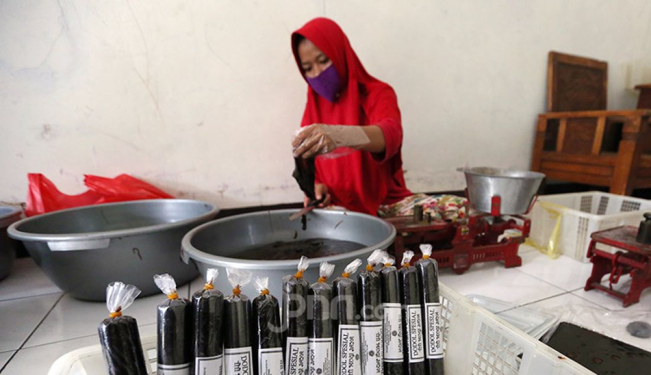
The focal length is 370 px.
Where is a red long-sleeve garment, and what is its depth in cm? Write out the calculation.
Position in the image: (362, 110)
Opposite edges: (325, 18), (376, 212)
Size in pixels = √((376 − 325)² + (212 − 18)²) = 201 px
Real size ≈ 79.2 cm
Depth = focal length × real size / size in pixels = 370 × 79.2 / 201 = 145.8 cm
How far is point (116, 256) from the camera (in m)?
1.061
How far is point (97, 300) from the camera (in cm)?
119.3
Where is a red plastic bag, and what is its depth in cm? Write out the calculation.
Position in the image: (93, 195)
Opposite edges: (27, 196), (173, 196)
Size in pixels = 173 − 27 = 146 px
Real size ≈ 58.5 cm
Depth = focal length × real size / size in pixels = 370 × 58.5 / 146 = 148.3 cm
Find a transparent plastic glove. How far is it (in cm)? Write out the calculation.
Position in the image: (326, 139)
Opposite edges: (292, 144), (366, 135)
Size in pixels = √((366 − 292)² + (144 − 135)²) = 75 px
Real size ≈ 21.7 cm
Depth = focal length × real size / size in pixels = 370 × 21.7 / 75 = 107.1 cm
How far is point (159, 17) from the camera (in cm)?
149.1
